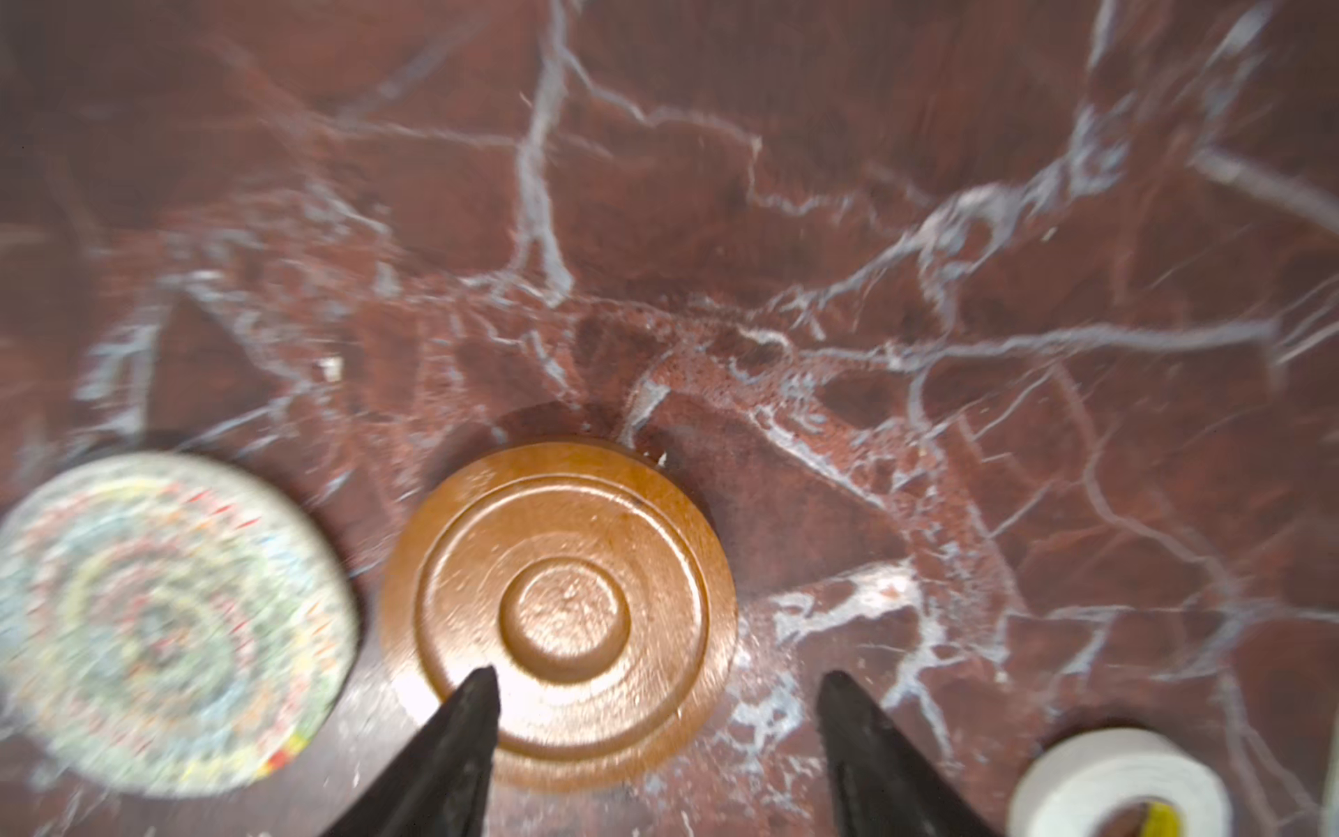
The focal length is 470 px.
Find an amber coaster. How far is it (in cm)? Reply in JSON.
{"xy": [560, 577], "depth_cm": 14.5}
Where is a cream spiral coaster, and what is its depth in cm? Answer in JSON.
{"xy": [178, 617], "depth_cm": 14.4}
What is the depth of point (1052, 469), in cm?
15.5
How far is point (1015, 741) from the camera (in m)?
0.171
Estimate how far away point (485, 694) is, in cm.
8.6
